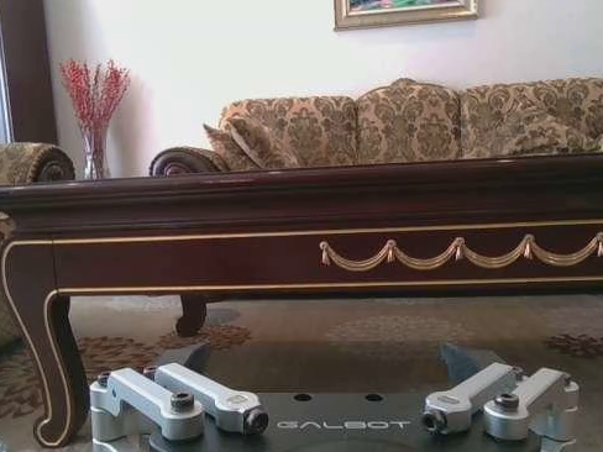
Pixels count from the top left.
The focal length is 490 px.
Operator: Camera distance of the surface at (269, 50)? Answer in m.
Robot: That's 2.84 m.
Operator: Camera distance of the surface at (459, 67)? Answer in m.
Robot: That's 2.70 m.
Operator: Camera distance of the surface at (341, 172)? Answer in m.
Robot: That's 0.74 m.
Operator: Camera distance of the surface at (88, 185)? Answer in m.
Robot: That's 0.82 m.
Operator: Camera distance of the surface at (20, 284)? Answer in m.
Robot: That's 0.89 m.
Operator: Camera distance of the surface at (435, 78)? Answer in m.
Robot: That's 2.72 m.
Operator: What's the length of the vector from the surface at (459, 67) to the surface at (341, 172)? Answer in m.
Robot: They're about 2.27 m apart.
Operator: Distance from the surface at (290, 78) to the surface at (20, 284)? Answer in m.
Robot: Close to 2.22 m.
